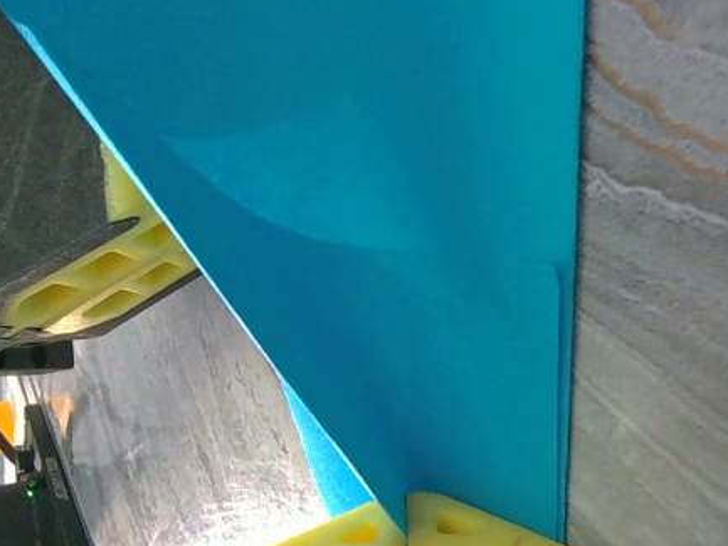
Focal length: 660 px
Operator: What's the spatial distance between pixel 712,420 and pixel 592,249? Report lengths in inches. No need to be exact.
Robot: Roughly 1in in a straight line.
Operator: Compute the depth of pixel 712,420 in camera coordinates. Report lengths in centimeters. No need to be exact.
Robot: Pixel 712,420 sits about 6cm away.
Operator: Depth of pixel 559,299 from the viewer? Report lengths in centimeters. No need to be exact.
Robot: Pixel 559,299 sits about 8cm away.
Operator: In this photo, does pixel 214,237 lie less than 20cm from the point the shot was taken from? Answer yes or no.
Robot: Yes.
